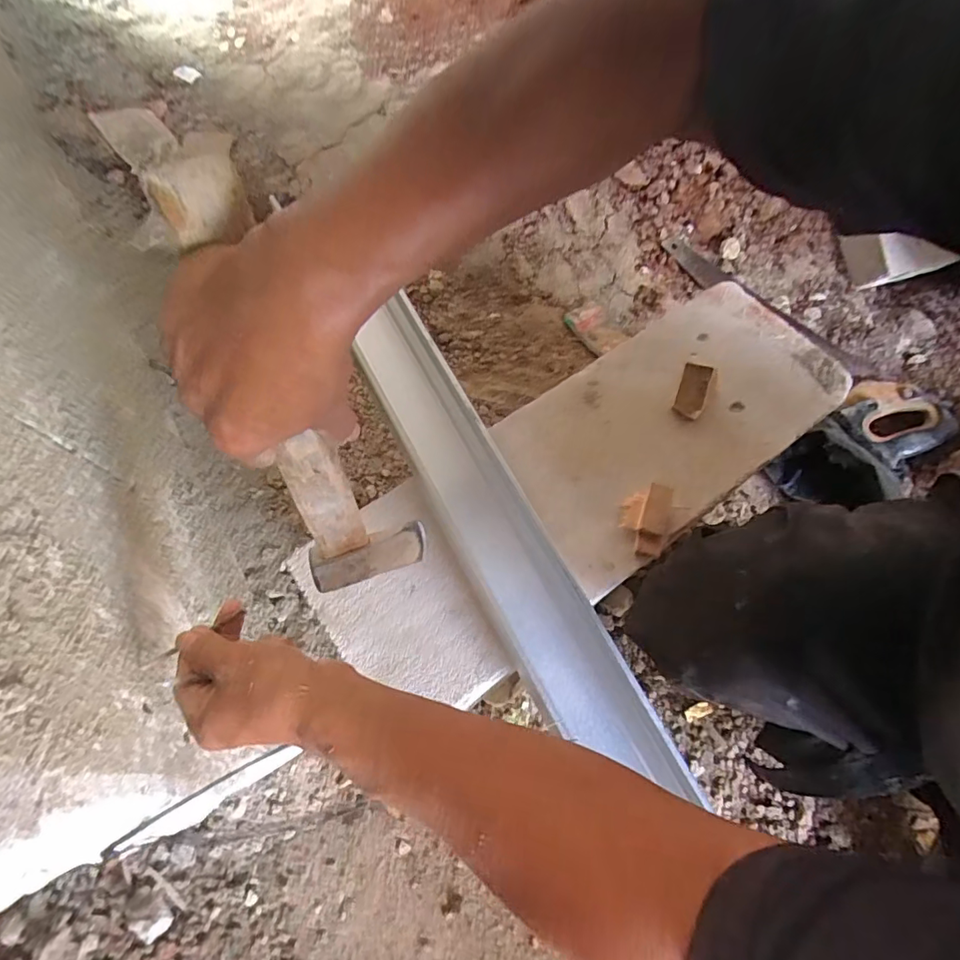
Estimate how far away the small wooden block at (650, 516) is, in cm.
46.4
